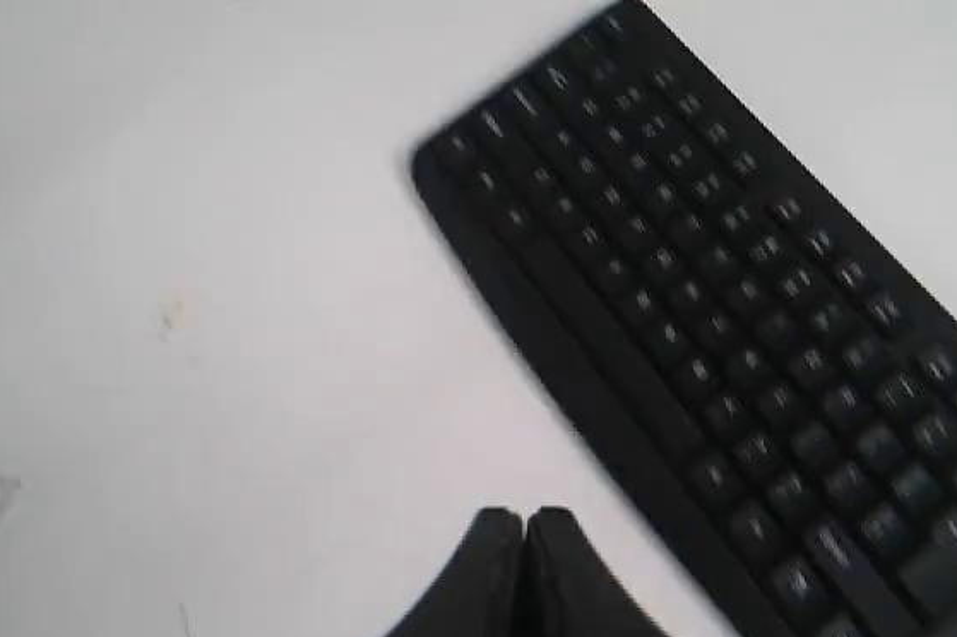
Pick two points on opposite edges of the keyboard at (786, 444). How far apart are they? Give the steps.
Real size ≈ 14.1 cm
Edges: (664, 542), (950, 315)
Size in pixels = √((950 - 664)² + (542 - 315)²) = 365 px
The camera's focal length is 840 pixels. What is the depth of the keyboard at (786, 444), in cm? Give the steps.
Distance = focal length · real size / size in pixels = 840 · 14.1 / 365 = 32.4 cm
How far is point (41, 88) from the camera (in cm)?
45.8
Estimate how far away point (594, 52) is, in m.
0.393
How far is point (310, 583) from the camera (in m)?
0.357
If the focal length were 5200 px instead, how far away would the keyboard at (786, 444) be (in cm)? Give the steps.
Distance = focal length · real size / size in pixels = 5200 · 14.1 / 365 = 200.9 cm
